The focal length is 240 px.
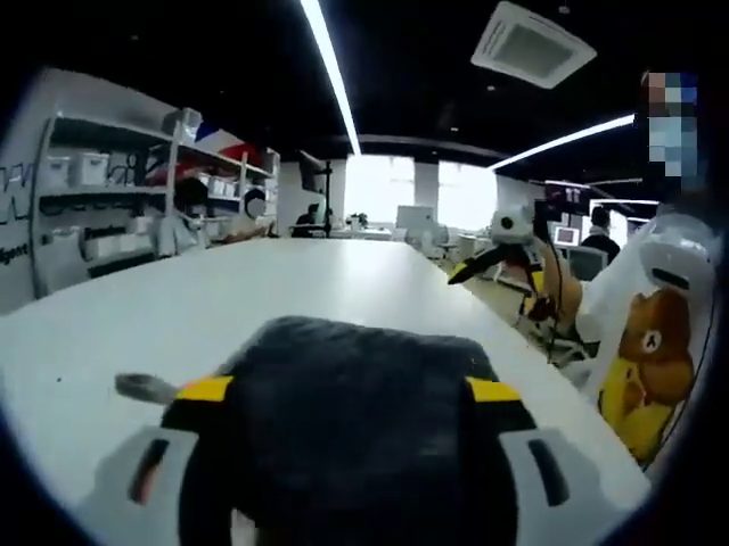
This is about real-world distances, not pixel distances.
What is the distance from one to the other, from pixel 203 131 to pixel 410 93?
135.61 inches

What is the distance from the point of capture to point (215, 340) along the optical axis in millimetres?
267

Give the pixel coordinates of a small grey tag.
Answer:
(142, 387)

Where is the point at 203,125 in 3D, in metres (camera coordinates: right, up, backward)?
(-2.609, 2.462, -2.779)

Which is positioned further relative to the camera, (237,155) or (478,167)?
(478,167)

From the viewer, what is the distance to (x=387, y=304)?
1.472ft

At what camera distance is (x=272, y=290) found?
1.634ft

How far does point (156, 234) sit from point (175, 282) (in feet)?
3.526

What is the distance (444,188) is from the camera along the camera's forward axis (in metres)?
5.786

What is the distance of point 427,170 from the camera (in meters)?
5.809

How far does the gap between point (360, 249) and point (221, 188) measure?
2.746 metres

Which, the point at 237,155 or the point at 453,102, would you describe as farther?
the point at 237,155

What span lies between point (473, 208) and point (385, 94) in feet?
12.962

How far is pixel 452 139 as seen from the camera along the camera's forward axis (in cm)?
457.3

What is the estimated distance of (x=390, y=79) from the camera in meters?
2.590

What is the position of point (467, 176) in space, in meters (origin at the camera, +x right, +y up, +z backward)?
(2.863, 2.585, -5.588)

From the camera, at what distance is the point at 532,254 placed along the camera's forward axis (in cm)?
31.6

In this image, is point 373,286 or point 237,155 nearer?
point 373,286
